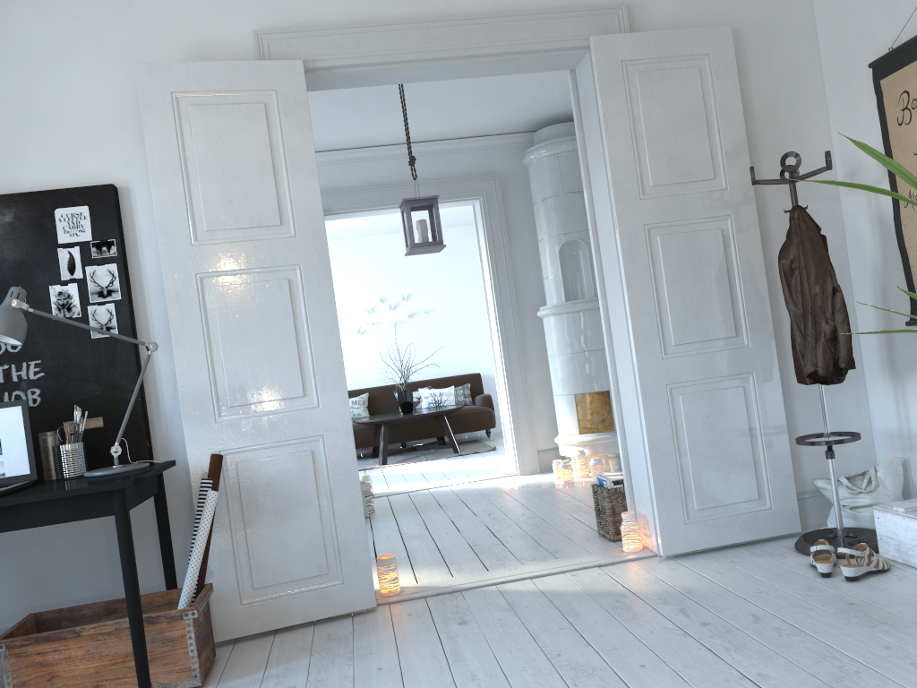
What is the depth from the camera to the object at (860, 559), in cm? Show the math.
Opposite edges: (840, 569), (887, 559)
Real size parallel to the image plane ≈ 17.8 cm
Size in pixels = √((887 - 840)² + (569 - 559)²) = 48 px
Focal length ≈ 790 px
Distance = focal length × real size / size in pixels = 790 × 17.8 / 48 = 293.0 cm
